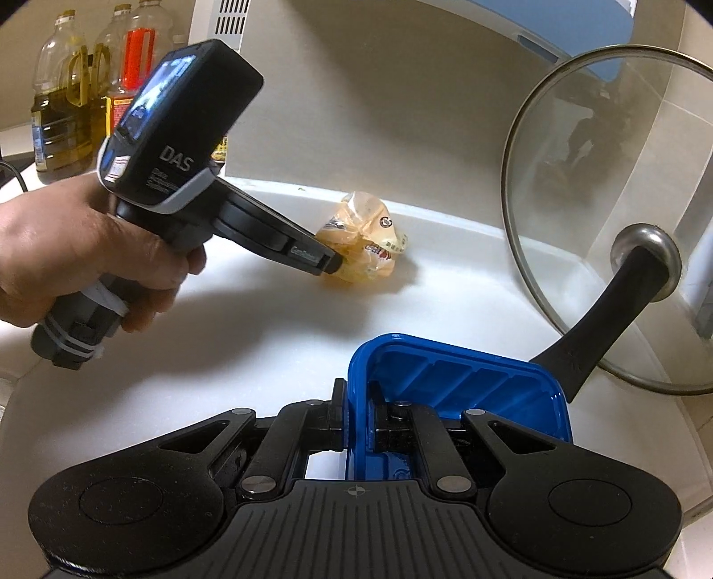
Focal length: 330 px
**Question:** At what distance from the camera does the point at x=410, y=133 appear?
**Answer:** 27.8 cm

**Question:** Given the point at x=107, y=303 and the point at x=361, y=435, return the one farther from the camera.
**Answer:** The point at x=107, y=303

**Question:** What's the z-distance of the blue plastic bin seen at x=468, y=383 from the camera?
**Answer:** 15.9 cm

